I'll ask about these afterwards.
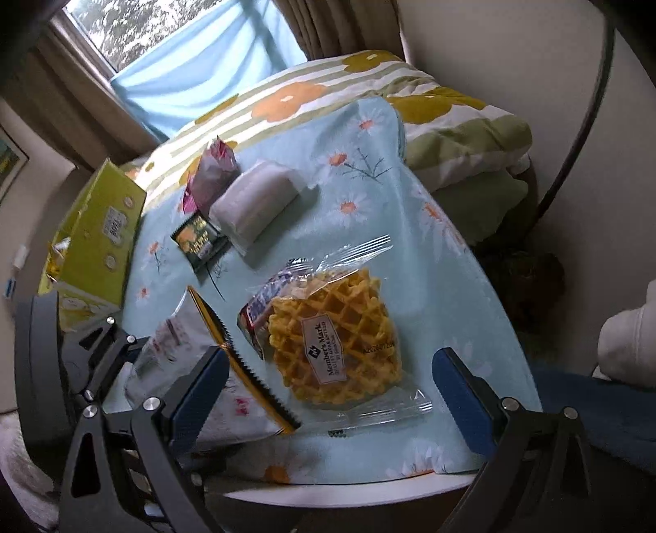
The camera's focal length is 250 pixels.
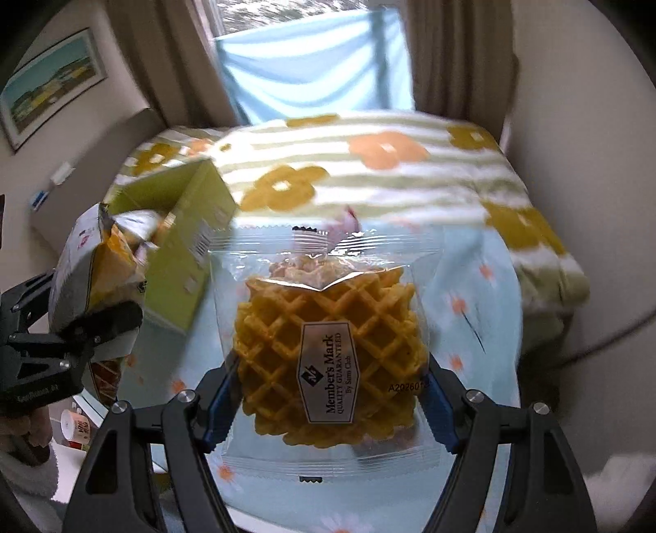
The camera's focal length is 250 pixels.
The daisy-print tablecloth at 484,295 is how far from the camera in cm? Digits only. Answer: 28.1
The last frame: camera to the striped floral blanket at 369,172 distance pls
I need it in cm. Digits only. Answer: 75.3
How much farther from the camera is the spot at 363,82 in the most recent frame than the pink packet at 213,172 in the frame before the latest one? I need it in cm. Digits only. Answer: 81.7
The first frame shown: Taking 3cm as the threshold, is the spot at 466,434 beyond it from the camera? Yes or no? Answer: yes
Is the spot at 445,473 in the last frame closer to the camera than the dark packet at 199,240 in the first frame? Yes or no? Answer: yes
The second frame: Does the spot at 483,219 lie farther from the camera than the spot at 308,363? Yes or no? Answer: yes
